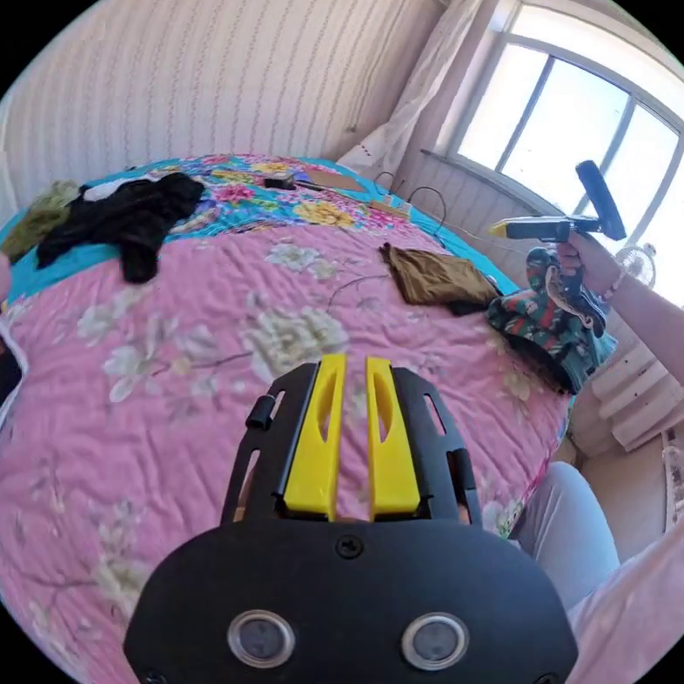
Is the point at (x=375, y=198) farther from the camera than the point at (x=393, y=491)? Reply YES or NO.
YES
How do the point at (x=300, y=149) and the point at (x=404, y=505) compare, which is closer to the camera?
point at (x=404, y=505)
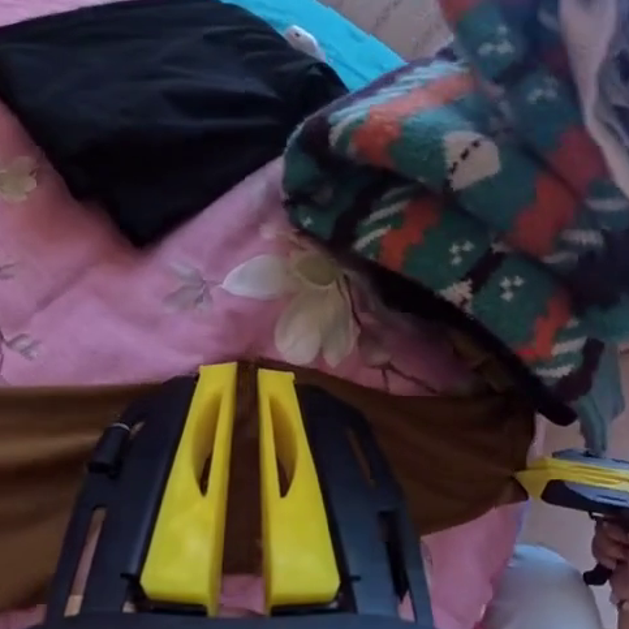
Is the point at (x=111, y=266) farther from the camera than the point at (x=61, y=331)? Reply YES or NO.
YES
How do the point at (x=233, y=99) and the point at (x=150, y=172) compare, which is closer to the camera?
point at (x=150, y=172)
